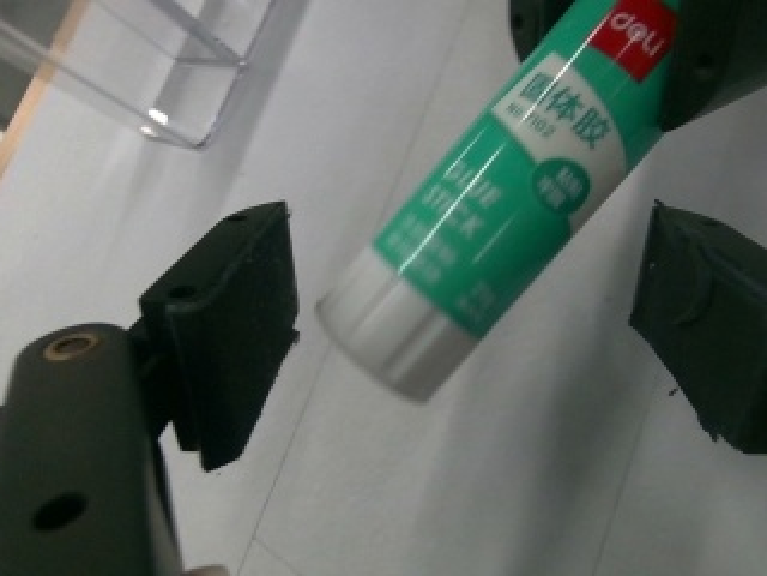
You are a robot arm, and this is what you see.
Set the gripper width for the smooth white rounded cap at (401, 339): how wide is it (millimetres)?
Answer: 15 millimetres
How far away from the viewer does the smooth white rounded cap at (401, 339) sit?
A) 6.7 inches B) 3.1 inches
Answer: B
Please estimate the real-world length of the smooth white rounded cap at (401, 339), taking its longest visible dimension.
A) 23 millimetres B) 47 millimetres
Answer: A
